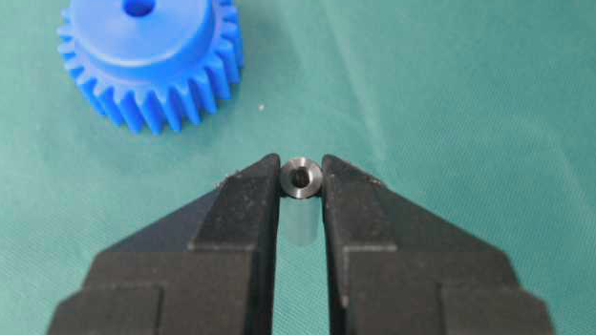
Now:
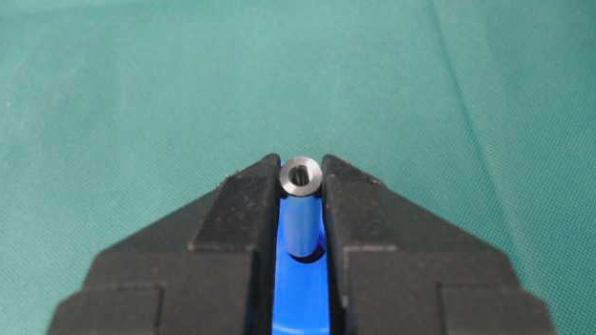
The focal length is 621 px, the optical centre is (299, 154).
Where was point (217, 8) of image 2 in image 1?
out of view
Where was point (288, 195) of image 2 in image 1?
moved
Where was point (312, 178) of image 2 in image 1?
moved
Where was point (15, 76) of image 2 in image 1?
out of view
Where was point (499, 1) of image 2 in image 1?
out of view
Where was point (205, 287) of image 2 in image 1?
on the gripper
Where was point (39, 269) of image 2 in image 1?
out of view
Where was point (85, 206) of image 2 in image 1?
out of view
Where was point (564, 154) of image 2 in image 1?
out of view
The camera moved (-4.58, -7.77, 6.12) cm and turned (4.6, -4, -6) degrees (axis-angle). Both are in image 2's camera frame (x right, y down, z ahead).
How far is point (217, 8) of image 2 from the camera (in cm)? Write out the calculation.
Match in image 1: out of view, so can't triangulate
Depth by eye: about 31.6 cm
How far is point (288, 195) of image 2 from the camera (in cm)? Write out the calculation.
Match in image 1: it moved, so can't triangulate
Depth by eye: about 14.1 cm
